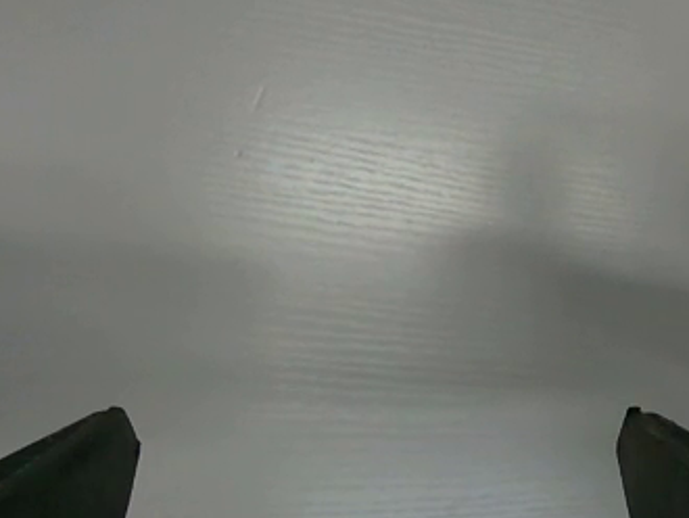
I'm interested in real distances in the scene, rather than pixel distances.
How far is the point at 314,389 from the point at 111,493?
7.05 inches

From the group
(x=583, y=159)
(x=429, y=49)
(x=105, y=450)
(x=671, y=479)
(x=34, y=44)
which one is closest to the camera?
(x=671, y=479)

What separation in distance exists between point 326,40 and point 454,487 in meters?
0.185

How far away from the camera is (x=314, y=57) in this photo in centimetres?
30.0

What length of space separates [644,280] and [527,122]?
89 millimetres

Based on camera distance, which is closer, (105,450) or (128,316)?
(105,450)

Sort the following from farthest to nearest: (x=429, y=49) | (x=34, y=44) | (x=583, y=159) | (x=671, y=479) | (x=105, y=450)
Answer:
(x=583, y=159) → (x=429, y=49) → (x=34, y=44) → (x=105, y=450) → (x=671, y=479)

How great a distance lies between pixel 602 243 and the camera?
340 millimetres

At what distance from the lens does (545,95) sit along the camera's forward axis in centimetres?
32.5

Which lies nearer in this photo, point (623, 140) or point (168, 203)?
point (168, 203)

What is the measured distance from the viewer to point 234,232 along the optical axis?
30.0cm

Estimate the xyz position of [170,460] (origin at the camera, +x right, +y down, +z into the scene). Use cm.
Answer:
(-6.4, 7.5, 30.3)

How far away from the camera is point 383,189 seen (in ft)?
1.026

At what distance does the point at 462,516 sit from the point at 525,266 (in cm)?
11.0

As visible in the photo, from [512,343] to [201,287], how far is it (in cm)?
12.8

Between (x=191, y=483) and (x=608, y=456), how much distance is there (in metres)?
0.183

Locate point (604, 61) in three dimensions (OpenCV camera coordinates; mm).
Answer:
(105, -80, 330)

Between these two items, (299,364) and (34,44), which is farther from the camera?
(299,364)

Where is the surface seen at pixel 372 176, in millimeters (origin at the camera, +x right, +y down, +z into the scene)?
(11, -31, 311)

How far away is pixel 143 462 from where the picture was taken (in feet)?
0.987

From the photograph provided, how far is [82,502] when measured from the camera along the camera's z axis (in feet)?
0.414

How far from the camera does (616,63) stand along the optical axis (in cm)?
33.2

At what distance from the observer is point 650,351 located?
0.354 meters
